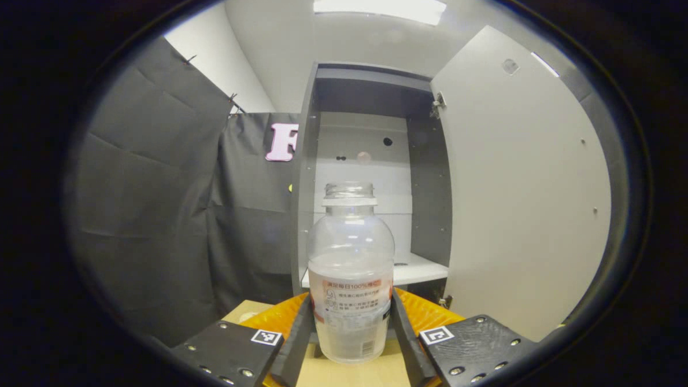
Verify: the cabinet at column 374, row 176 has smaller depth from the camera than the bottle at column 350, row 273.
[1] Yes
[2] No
2
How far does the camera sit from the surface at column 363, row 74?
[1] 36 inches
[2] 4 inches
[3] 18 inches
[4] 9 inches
3
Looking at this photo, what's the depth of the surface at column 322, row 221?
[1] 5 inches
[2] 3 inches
1
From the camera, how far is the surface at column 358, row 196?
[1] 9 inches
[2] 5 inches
2
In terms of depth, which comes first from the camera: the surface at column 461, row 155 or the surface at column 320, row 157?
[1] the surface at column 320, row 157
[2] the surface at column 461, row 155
2
